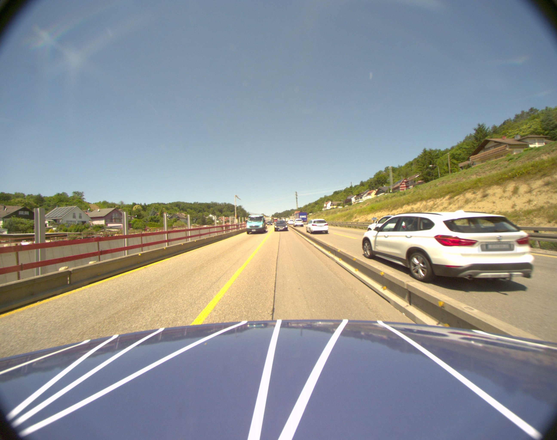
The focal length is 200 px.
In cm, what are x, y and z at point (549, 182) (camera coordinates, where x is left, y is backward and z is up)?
(-1795, -1302, 265)

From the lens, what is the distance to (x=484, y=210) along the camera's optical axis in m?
15.0

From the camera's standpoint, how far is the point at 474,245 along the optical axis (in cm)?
327

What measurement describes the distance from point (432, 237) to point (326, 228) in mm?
13479

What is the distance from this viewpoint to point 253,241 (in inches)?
599

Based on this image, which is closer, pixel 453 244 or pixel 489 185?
pixel 453 244

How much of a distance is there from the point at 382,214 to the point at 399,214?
4730 millimetres

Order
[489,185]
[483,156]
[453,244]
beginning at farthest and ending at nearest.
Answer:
1. [483,156]
2. [489,185]
3. [453,244]

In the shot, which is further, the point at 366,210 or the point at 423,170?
the point at 423,170

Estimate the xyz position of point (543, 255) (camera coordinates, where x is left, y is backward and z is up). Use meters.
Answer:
(-3.36, -2.49, -0.42)

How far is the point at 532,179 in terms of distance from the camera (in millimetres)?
14572

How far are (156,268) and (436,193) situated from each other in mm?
28517

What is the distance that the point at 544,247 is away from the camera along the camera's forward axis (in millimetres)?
2624

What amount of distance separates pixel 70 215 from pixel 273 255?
4208 inches

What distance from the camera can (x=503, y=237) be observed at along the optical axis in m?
2.89

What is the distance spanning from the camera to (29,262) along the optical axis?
2532 centimetres

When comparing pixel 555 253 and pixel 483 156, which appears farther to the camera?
pixel 483 156

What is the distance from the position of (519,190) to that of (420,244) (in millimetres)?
17757

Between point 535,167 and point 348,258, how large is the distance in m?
21.1

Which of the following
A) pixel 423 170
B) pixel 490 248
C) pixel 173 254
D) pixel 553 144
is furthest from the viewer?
pixel 423 170

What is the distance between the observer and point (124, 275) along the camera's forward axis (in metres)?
6.29

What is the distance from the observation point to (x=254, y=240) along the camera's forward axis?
16.2m

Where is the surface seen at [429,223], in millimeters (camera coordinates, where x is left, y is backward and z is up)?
(-3359, -4373, -22)
